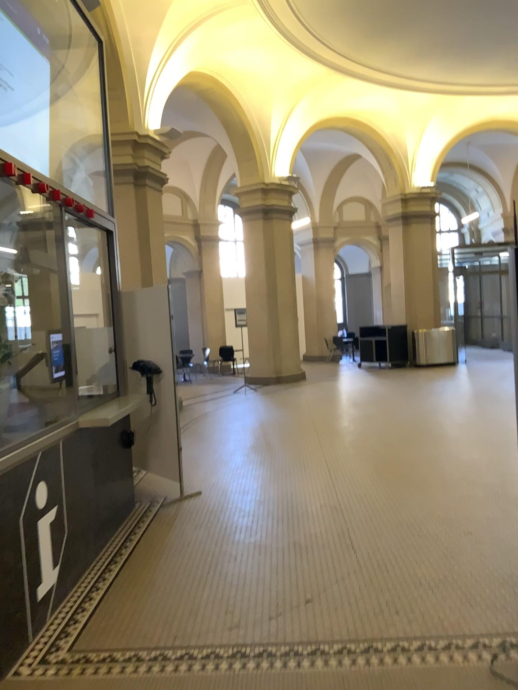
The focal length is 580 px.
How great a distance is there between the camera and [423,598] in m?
3.14

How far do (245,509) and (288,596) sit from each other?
1510 mm

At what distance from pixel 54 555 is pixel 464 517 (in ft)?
9.42

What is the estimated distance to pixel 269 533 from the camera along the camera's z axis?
4.22 m

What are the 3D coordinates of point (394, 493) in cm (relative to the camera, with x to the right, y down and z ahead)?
(116, 133, 491)

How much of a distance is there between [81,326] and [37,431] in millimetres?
1181

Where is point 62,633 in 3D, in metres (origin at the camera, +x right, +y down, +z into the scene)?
(-1.01, 1.52, 2.97)

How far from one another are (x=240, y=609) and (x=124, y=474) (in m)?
1.94

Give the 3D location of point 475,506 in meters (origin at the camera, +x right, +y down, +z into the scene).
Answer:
(1.69, 1.32, 4.48)

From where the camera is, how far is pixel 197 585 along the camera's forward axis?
3471mm

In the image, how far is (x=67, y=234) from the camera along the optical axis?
376cm

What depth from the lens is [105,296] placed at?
194 inches

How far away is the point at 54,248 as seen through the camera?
369 centimetres

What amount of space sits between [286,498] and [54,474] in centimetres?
227

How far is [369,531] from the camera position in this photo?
163 inches

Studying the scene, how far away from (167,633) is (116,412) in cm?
170

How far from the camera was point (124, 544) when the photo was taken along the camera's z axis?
4.14 meters

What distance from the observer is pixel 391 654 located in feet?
8.70
